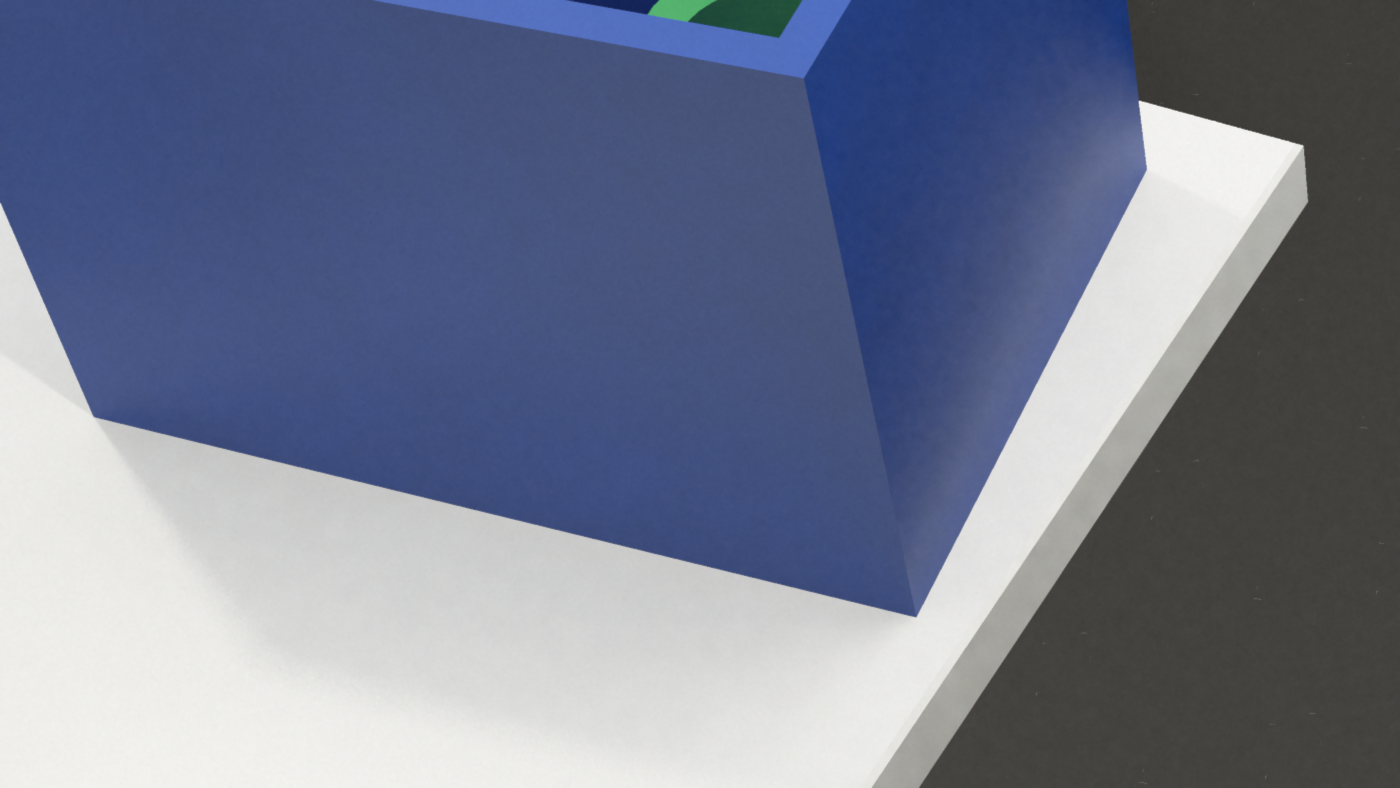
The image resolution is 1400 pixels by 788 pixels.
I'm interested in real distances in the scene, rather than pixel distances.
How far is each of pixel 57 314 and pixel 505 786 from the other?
0.230 metres

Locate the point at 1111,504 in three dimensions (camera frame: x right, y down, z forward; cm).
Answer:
(25.8, 6.9, 230.6)

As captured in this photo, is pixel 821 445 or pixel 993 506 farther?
pixel 993 506

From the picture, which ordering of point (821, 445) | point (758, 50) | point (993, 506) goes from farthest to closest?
point (993, 506)
point (821, 445)
point (758, 50)

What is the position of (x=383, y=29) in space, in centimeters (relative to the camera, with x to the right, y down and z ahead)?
(-8.7, -10.0, 101.0)

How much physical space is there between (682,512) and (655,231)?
126 millimetres

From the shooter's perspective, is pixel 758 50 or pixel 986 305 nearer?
pixel 758 50

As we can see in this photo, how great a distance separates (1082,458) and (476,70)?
24.9 centimetres

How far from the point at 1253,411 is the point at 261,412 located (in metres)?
1.256

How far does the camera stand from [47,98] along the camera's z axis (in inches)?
43.47

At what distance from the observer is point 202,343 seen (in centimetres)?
116.7

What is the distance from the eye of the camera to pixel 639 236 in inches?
40.51

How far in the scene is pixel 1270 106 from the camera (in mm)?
2525

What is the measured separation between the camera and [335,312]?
1.122m

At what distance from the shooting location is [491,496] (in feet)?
3.805

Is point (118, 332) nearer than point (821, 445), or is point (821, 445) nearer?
point (821, 445)

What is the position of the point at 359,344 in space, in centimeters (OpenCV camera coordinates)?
(-10.4, -1.5, 112.9)

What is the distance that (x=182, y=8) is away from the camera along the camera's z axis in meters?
1.043

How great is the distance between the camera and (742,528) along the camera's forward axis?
1.113 m

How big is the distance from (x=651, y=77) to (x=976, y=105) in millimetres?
130

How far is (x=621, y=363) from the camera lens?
1.077 m

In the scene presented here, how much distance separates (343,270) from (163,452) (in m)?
0.141

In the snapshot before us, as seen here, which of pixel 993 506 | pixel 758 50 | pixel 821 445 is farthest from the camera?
pixel 993 506
